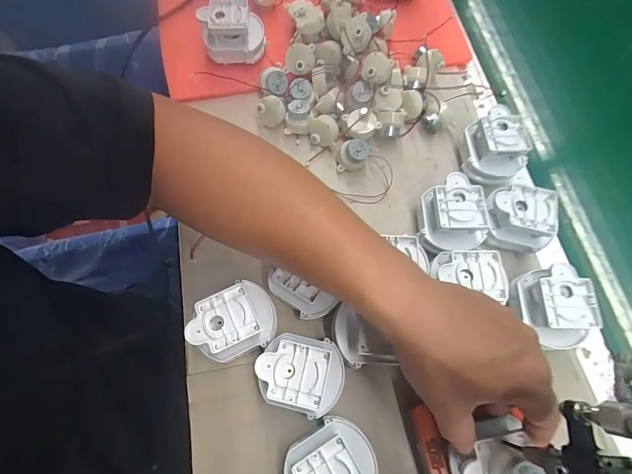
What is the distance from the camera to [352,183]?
38.4 centimetres

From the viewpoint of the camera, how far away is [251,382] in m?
0.313

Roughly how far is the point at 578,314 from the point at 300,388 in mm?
237

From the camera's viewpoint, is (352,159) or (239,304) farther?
(352,159)

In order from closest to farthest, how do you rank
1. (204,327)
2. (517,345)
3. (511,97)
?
(517,345) → (204,327) → (511,97)

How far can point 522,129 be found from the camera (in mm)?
353

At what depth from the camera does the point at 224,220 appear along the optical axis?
0.794 ft

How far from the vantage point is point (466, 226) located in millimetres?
316

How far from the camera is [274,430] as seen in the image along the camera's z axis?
0.302m

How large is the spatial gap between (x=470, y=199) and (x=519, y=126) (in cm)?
10.7

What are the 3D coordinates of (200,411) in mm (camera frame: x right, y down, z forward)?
(-102, 154, 307)

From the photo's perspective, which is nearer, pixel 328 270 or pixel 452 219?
pixel 328 270

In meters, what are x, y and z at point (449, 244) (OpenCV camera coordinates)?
(0.131, 0.007, 0.342)

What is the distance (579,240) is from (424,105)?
0.222 meters

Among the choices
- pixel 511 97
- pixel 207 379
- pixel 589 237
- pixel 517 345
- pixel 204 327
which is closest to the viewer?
pixel 517 345

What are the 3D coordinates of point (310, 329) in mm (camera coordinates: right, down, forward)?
(-5, 89, 333)

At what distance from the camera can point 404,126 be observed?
0.411 metres

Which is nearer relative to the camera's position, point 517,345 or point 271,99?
point 517,345

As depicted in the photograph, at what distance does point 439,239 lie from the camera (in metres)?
0.341

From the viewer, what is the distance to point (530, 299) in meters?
0.318

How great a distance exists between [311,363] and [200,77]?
345 millimetres

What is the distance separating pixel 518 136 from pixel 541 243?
111 millimetres

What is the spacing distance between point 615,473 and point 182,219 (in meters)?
0.297
